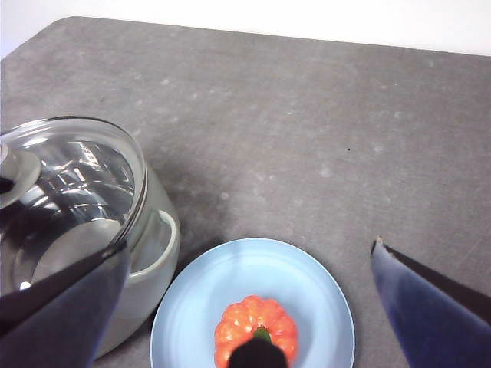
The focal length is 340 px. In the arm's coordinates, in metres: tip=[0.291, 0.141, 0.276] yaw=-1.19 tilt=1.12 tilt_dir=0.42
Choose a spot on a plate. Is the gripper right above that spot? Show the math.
Plate: at (200, 307)
Spot straight below the gripper: (260, 334)
Gap right in the image: about -0.072 m
Gap up in the image: about 0.086 m
Image right, in the arm's axes = (cos(yaw), sin(yaw)) = (cos(-1.19), sin(-1.19)) = (0.372, -0.928)
Image up, in the arm's axes = (-sin(yaw), cos(yaw)) = (0.928, 0.372)
Move = gap right * image right + gap up * image up = -0.072 * (0.372, -0.928) + 0.086 * (0.928, 0.372) = (0.053, 0.099) m
New position = tip + move = (0.291, 0.141) + (0.053, 0.099) = (0.344, 0.240) m
Distance to move = sqrt(0.053^2 + 0.099^2) = 0.112 m
Lined up (within 0.02 m)? 0.112 >= 0.02, so no
